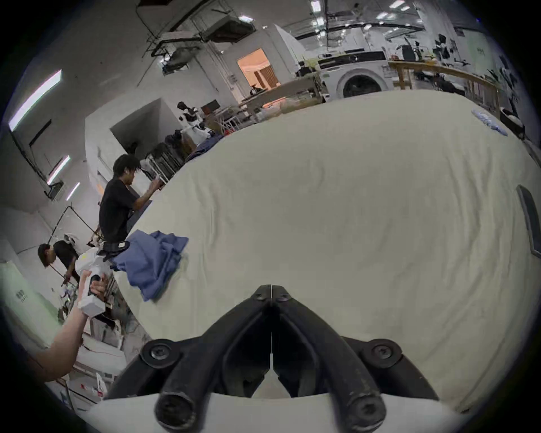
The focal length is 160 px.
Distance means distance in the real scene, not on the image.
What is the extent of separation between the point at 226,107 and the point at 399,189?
6319mm

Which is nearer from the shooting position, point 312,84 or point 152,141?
point 312,84

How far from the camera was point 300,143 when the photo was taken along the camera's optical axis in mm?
451

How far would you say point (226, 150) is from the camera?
0.750m

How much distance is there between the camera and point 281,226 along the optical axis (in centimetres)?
27.0

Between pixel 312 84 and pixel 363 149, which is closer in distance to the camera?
pixel 363 149

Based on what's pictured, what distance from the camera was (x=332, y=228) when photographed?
0.737 feet

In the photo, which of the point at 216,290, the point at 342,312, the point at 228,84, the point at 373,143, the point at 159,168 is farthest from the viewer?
the point at 228,84

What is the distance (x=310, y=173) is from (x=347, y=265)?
0.214 metres

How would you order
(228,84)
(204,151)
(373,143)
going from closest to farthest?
(373,143), (204,151), (228,84)

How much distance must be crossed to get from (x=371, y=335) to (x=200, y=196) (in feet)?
1.824

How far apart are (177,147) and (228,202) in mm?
4859

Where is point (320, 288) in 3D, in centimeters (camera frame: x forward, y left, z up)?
(17.9, -6.1, -8.8)

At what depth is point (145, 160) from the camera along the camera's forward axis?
10.174 feet

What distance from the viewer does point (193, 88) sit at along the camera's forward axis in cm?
397.2

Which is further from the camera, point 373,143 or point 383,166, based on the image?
point 373,143

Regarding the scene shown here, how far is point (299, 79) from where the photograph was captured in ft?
3.362

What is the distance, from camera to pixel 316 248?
0.217 m

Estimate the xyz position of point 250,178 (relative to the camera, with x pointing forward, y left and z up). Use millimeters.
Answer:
(429, 56, 105)

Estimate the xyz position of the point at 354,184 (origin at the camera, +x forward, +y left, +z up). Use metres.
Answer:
(0.256, -0.149, 0.057)

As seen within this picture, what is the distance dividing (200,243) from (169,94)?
5720 millimetres

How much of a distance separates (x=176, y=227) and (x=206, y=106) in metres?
5.513

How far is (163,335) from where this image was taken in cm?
21.4
